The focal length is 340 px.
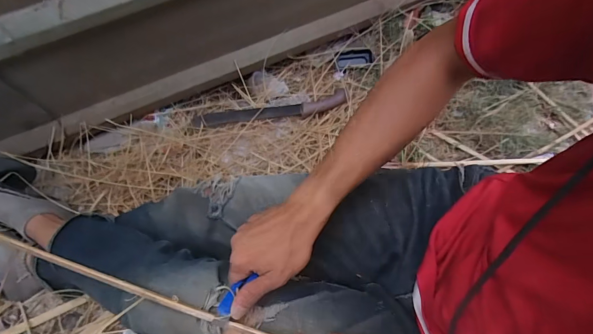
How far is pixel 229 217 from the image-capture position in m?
0.53

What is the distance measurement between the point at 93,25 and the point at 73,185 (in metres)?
0.38

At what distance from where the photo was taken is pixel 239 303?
0.38 metres

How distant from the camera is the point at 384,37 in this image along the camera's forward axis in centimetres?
95.0

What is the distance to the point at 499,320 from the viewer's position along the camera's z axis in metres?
0.33

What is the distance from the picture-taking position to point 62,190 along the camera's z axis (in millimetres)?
803

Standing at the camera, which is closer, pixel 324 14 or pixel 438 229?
pixel 438 229

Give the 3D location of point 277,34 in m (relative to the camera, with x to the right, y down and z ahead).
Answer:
(-0.051, -0.343, 0.878)

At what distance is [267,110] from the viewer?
85.3 centimetres

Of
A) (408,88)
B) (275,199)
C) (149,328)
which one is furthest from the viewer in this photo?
(275,199)

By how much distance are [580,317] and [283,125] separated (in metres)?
0.68

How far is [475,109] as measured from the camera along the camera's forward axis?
2.761ft

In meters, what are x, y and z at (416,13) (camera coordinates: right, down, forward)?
(0.343, -0.438, 0.968)

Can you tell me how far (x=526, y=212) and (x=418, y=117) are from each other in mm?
142

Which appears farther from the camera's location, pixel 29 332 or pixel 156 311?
pixel 29 332

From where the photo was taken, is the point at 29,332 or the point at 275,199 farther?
the point at 29,332

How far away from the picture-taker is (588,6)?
0.793ft

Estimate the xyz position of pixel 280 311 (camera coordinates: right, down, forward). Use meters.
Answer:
(-0.020, 0.178, 0.413)

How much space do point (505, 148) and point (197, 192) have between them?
2.291 feet

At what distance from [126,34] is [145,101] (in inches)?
6.96

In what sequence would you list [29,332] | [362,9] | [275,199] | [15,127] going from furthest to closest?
1. [362,9]
2. [15,127]
3. [29,332]
4. [275,199]

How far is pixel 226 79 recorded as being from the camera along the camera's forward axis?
871 millimetres

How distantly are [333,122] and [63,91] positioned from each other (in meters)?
0.62
